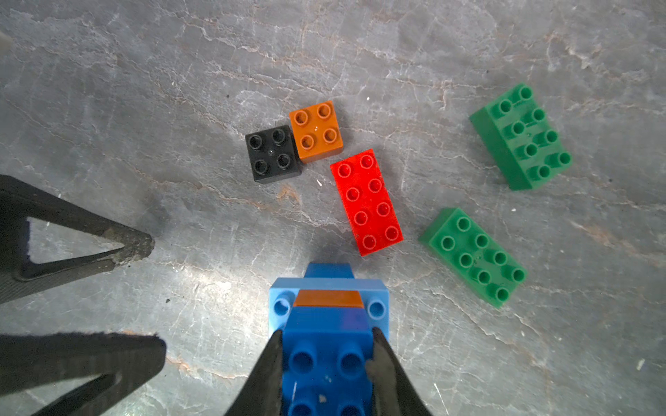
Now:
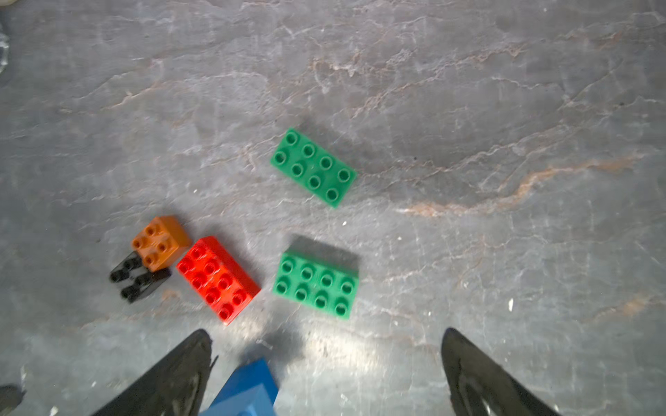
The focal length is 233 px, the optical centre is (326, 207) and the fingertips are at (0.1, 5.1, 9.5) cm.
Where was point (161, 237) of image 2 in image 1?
[331, 126]
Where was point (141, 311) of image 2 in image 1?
[245, 197]
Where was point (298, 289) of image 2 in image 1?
[465, 253]
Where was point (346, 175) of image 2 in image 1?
[567, 160]
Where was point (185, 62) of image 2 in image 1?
out of view
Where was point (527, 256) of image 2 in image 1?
out of view
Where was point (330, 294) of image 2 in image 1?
[496, 274]
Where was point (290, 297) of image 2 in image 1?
[447, 258]
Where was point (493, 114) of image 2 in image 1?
out of view
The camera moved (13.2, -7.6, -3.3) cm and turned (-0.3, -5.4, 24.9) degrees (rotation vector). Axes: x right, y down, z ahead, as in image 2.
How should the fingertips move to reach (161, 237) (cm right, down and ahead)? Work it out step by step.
Same point in image 1: (331, 126)
Lens distortion: small
Without the rotation = (331, 126) rotated by (0.3, 5.4, -24.9) degrees = (317, 125)
Parallax in x = 317 - 161 = 156 px
Pixels from centre = 317 - 326 = -9 px
Depth = (focal length * move right - pixels from centre * move ahead) / parallax = (233 * 13.2 - (-9) * (-3.3)) / 156 = (3075.6 - 29.7) / 156 = 3045.9 / 156 = 19.5 cm
Right of the camera = (x - centre x) * depth / focal length = (161 - 326) * 19.5 / 233 = -13.8 cm
Down from the camera = (y - centre y) * depth / focal length = (237 - 207) * 19.5 / 233 = 2.5 cm
Offset = (right, down, depth) - fingertips = (-13.8, 2.5, 19.5) - (0.1, 5.1, 9.5) = (-13.9, -2.6, 10.0) cm
Between the fingers? no
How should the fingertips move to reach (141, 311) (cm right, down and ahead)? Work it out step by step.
Same point in image 1: (245, 197)
Lens distortion: small
Without the rotation = (245, 197) rotated by (0.3, 5.4, -24.9) degrees = (271, 226)
Parallax in x = 271 - 141 = 130 px
Pixels from centre = 271 - 326 = -55 px
Depth = (focal length * move right - pixels from centre * move ahead) / parallax = (233 * 13.2 - (-55) * (-3.3)) / 130 = (3075.6 - 181.5) / 130 = 2894.1 / 130 = 22.3 cm
Right of the camera: about -17.7 cm
Down from the camera: about 9.3 cm
Offset = (right, down, depth) - fingertips = (-17.7, 9.3, 22.3) - (0.1, 5.1, 9.5) = (-17.8, 4.2, 12.8) cm
Between the fingers? no
